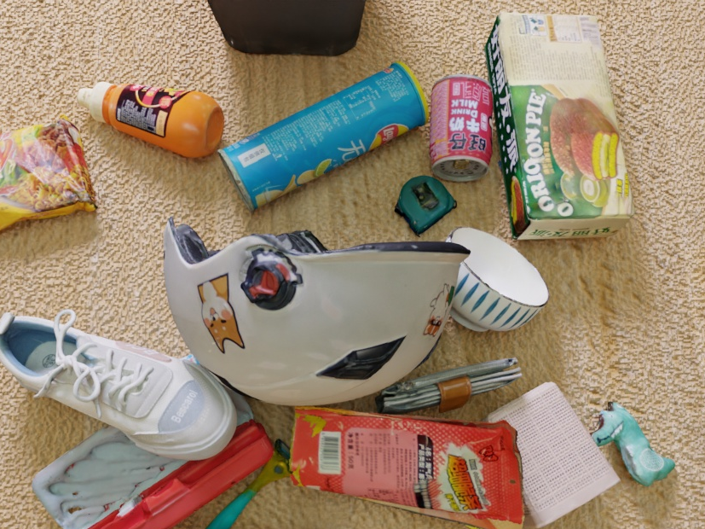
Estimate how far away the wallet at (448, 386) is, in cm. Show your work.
Edges: (376, 408), (521, 371)
True size: about 14.1 cm
Size in pixels = sqrt((521 - 376)^2 + (408 - 371)^2) = 150 px
Focal length: about 780 px
Distance from the camera = focal length * true size / size in pixels = 780 * 14.1 / 150 = 73.3 cm
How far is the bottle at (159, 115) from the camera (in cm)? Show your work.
Edges: (78, 104), (224, 121)
True size: about 15.0 cm
Size in pixels = sqrt((224 - 78)^2 + (121 - 104)^2) = 147 px
Distance from the camera = focal length * true size / size in pixels = 780 * 15.0 / 147 = 79.6 cm
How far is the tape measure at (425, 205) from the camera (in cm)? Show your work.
Edges: (401, 216), (442, 183)
True size: about 5.5 cm
Size in pixels = sqrt((442 - 401)^2 + (216 - 183)^2) = 53 px
Distance from the camera = focal length * true size / size in pixels = 780 * 5.5 / 53 = 80.9 cm
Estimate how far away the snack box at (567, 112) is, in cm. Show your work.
Edges: (535, 14), (576, 238)
True size: about 23.9 cm
Size in pixels = sqrt((576 - 535)^2 + (238 - 14)^2) = 228 px
Distance from the camera = focal length * true size / size in pixels = 780 * 23.9 / 228 = 81.8 cm
